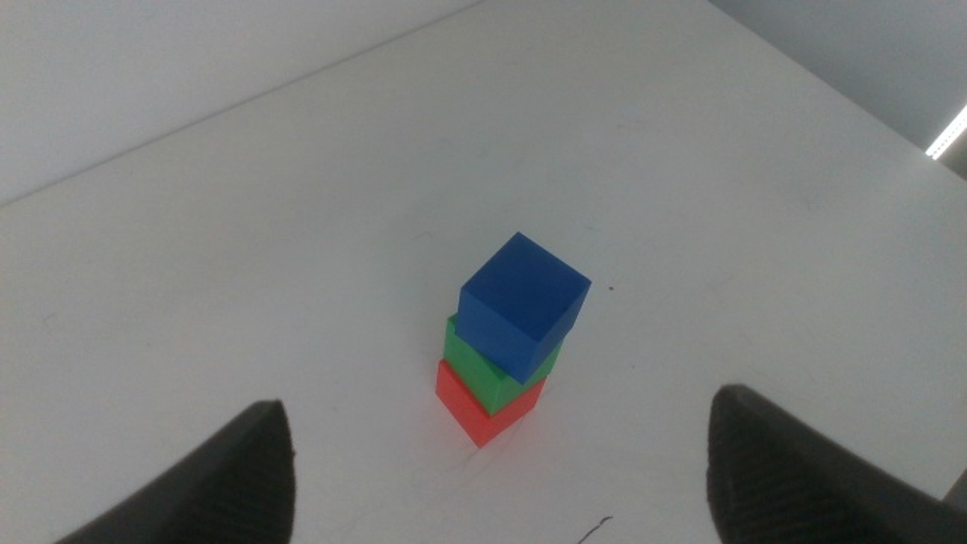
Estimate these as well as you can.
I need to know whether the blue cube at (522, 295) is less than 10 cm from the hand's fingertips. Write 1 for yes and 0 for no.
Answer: 0
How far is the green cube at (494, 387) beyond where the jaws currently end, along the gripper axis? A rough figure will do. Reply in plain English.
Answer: For the fingertips to be even with the green cube at (494, 387), the arm must advance 24 cm.
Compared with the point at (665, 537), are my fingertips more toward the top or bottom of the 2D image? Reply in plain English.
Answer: The fingertips are nearer the top of the 2D image than the point at (665, 537).
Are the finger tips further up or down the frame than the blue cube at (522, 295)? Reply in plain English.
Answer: The finger tips are further down in the frame.
